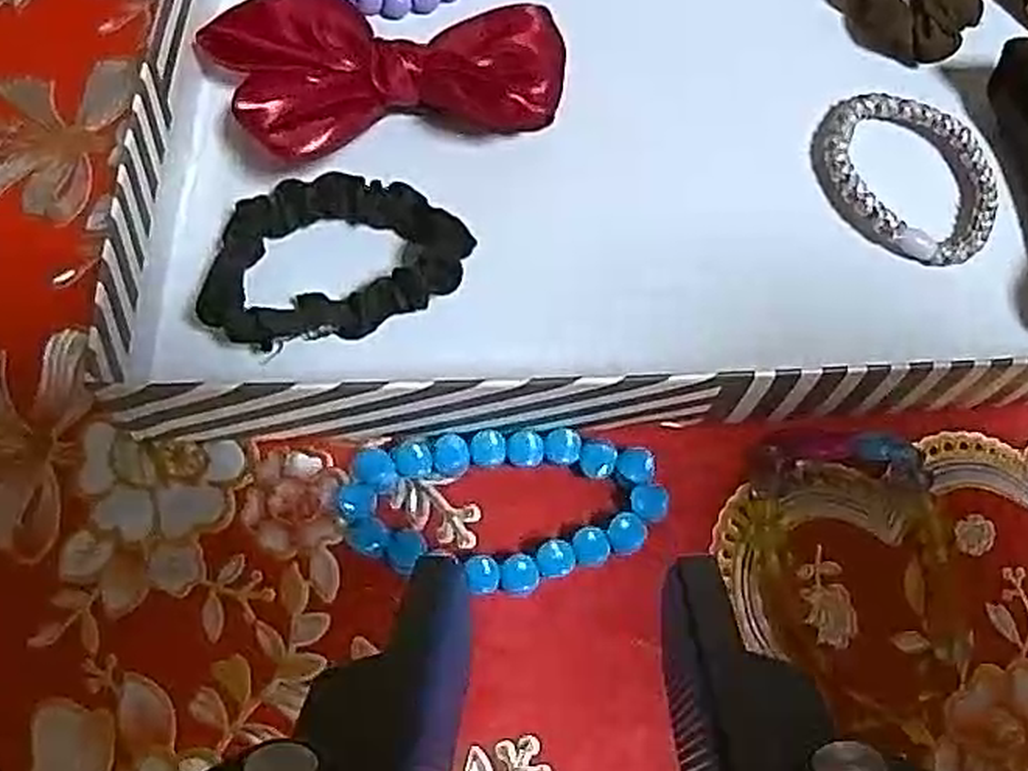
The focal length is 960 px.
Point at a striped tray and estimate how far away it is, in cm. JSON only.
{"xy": [220, 408], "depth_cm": 21.1}
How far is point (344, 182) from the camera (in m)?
0.255
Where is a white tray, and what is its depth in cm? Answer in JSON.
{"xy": [660, 260], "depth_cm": 26.4}
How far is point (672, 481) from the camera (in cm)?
23.7
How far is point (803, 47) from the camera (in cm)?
30.4
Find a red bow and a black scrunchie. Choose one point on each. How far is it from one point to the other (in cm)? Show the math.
Red bow: pixel (322, 78), depth ≈ 26.3 cm
Black scrunchie: pixel (426, 274), depth ≈ 24.2 cm
Difference across the image ≈ 6.9 cm
Depth difference = 26.3 − 24.2 = 2.1 cm
Total distance = √(difference across the image² + depth difference²) = √(6.9² + 2.1²) = 7.2 cm
